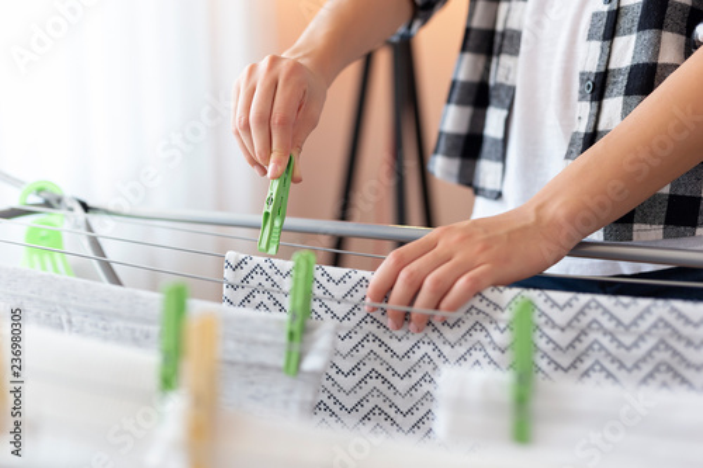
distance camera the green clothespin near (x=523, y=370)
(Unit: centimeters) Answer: Approximately 58.5 cm
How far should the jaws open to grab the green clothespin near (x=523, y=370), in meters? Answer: Approximately 0.010 m
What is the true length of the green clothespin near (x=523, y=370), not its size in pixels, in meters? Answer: Approximately 0.078 m
